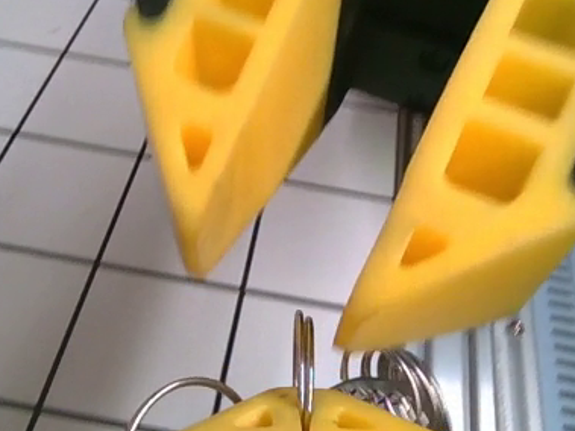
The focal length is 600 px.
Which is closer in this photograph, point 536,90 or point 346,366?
point 536,90

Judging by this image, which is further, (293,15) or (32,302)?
(32,302)

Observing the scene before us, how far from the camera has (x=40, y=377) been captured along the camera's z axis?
0.356m

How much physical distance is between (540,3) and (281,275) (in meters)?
0.336

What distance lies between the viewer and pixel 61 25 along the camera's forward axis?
54.8 centimetres

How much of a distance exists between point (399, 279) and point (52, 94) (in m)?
0.478

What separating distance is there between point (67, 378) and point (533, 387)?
0.288 metres

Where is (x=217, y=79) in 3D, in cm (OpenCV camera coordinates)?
(-1.1, -2.2, 9.7)

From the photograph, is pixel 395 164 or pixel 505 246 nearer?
pixel 505 246

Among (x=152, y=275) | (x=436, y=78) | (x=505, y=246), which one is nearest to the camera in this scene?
(x=505, y=246)

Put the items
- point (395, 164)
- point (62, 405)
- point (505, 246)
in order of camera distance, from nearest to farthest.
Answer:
point (505, 246) < point (62, 405) < point (395, 164)

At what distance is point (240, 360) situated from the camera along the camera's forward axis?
37.4 cm

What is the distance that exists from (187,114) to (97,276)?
33.7 centimetres

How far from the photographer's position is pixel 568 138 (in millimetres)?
80

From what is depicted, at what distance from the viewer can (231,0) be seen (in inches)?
3.80

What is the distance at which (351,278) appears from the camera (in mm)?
417

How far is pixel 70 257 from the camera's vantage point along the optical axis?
405 millimetres

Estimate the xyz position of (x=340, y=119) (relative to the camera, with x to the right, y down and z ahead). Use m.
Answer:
(0.045, -0.082, 0.510)

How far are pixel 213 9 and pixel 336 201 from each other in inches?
14.57

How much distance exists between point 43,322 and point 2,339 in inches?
0.98

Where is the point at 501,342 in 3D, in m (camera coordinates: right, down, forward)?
(0.142, 0.084, 0.398)

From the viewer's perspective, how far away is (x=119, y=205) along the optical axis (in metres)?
0.435

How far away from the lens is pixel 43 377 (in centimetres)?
35.6
